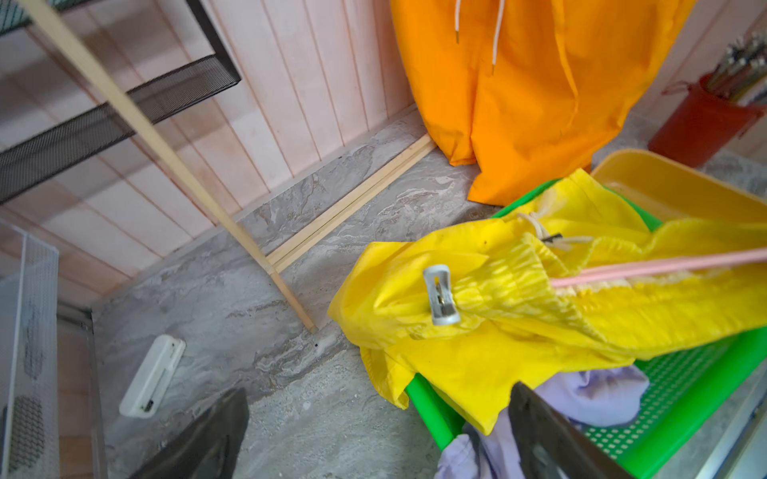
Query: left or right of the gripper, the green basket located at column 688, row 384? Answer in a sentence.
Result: Relative to the end effector, the green basket falls on the right.
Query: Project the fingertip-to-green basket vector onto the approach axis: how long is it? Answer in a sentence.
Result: The remaining forward travel before the fingers are even with the green basket is 11.5 cm.
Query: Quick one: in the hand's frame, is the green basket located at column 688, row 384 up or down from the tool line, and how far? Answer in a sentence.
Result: The up/down move of the end effector in its own frame that lines it up with the green basket located at column 688, row 384 is 14.6 cm down.
